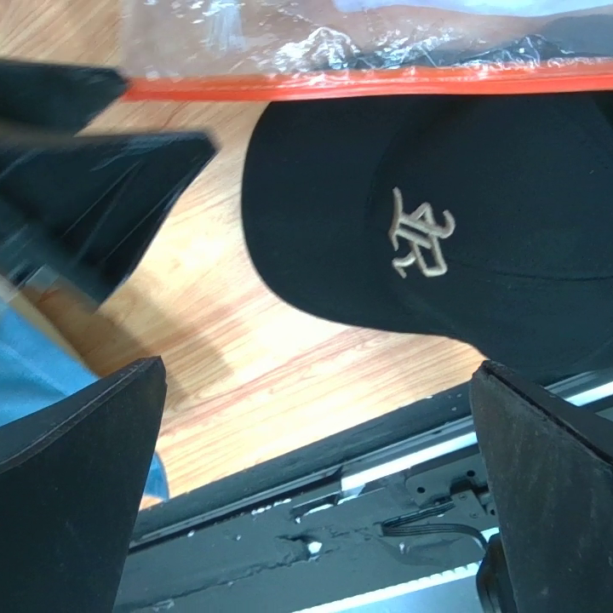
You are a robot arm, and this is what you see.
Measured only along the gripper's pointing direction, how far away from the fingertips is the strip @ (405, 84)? about 0.150 metres
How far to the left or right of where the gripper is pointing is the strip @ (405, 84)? 0.040 metres to the right
